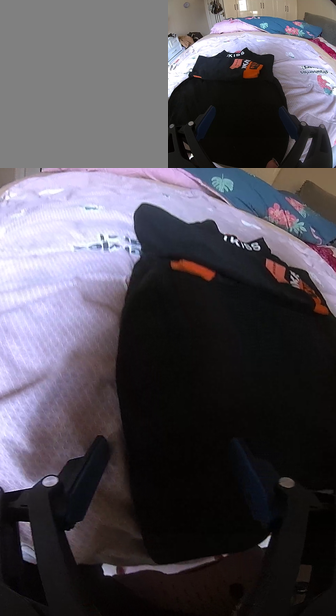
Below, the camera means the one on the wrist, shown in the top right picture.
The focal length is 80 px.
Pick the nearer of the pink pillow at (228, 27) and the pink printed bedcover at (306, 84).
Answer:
the pink printed bedcover
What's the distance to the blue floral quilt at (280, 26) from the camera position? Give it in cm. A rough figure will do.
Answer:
76 centimetres
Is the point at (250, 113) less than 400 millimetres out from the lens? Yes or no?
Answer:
yes
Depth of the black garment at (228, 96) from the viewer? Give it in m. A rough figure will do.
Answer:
0.20 metres
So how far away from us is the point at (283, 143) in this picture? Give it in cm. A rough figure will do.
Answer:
12 centimetres
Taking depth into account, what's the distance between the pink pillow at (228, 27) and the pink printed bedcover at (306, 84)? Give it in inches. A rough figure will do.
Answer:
49 inches
